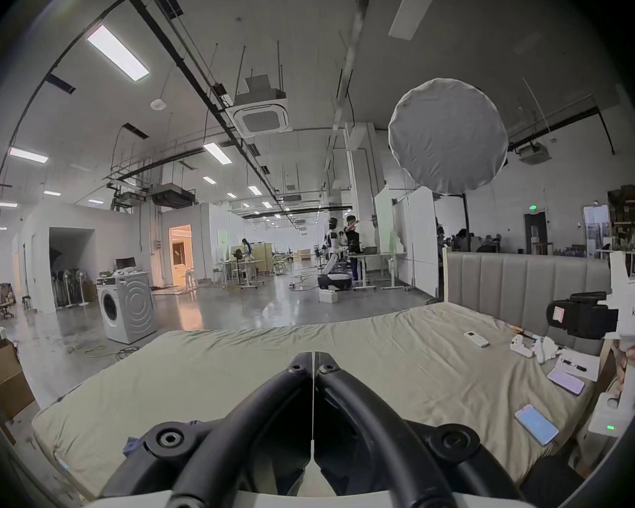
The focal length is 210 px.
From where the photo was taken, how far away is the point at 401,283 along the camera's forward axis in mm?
4276

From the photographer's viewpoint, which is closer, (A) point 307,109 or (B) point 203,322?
(B) point 203,322

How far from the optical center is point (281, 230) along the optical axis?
7.82m

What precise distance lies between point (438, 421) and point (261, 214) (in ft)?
25.60

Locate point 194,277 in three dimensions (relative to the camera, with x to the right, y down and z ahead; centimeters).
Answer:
(-430.7, 78.5, 639.8)

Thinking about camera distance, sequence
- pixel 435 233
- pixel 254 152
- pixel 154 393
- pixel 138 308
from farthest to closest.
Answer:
pixel 254 152, pixel 435 233, pixel 138 308, pixel 154 393

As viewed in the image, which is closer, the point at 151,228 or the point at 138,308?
the point at 138,308

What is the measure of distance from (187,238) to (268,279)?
344.4cm

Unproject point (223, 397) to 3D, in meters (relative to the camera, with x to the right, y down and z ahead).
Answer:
(-0.299, 0.456, 0.508)

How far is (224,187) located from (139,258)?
4297 mm

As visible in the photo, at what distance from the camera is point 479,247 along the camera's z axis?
3053 millimetres

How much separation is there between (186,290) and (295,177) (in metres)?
6.11

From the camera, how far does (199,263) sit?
6577 mm

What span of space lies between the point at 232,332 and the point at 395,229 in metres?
4.17

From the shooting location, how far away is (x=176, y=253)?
6484mm

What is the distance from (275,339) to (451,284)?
45.76 inches

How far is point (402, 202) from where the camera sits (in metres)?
3.91

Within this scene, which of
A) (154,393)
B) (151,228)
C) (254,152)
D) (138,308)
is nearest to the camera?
(154,393)

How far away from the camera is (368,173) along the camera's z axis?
245.50 inches

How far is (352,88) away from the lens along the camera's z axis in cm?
428.5

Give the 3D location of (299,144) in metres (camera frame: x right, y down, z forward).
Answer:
(-0.665, -4.137, 7.082)

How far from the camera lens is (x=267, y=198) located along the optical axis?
7.86 m

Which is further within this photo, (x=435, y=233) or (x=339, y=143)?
(x=339, y=143)
